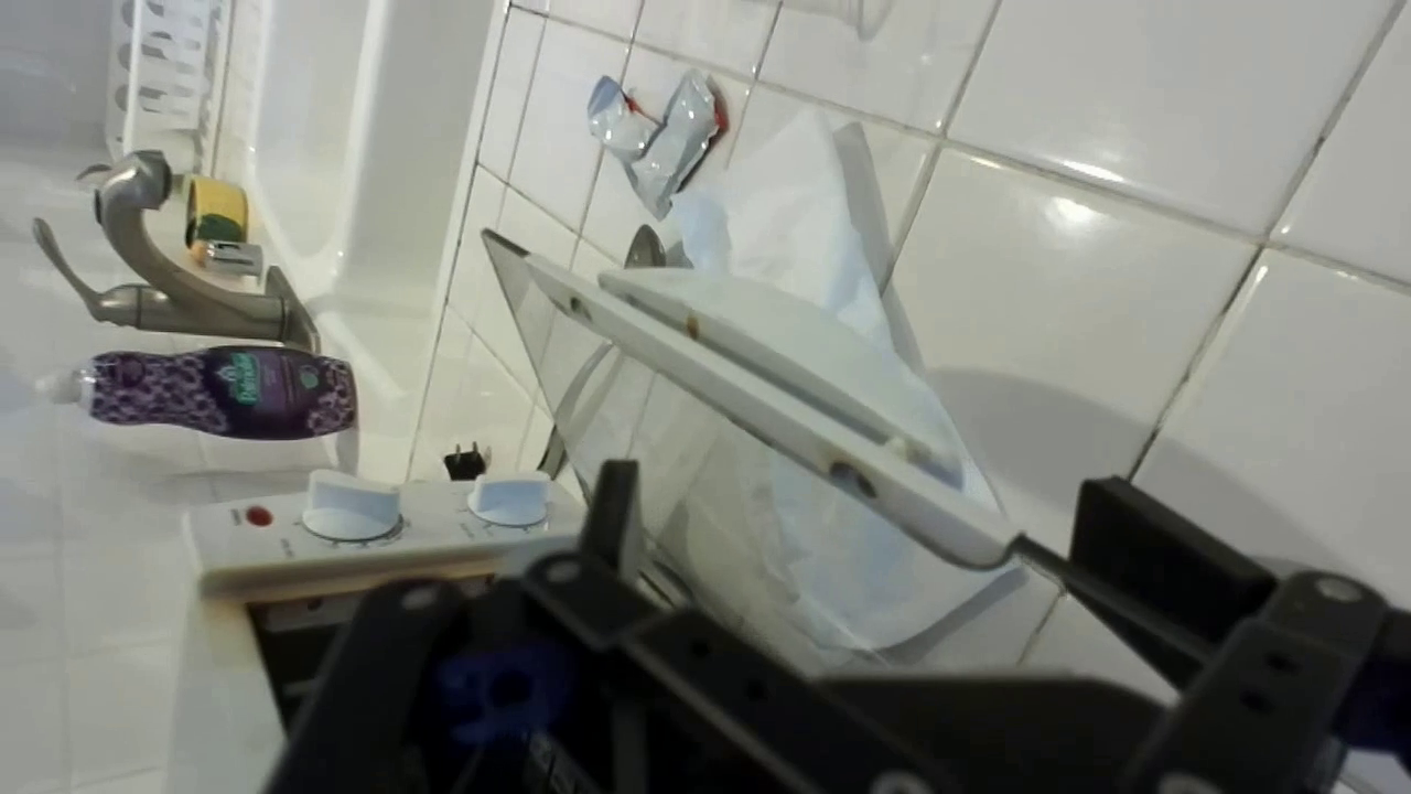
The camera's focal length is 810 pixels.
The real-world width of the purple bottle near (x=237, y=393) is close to 7.3 centimeters.
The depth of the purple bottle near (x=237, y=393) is 73.9 centimeters.
